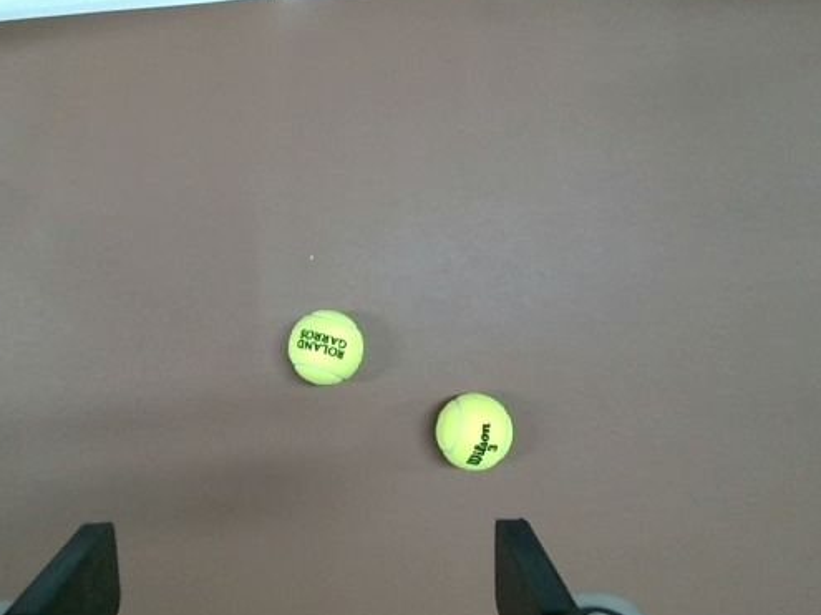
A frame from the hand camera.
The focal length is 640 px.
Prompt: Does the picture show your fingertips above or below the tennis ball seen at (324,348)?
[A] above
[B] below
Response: [B] below

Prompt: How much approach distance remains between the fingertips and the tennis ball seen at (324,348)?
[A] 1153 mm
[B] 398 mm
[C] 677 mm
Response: [B] 398 mm

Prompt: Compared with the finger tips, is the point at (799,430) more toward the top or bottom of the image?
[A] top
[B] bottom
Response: [A] top

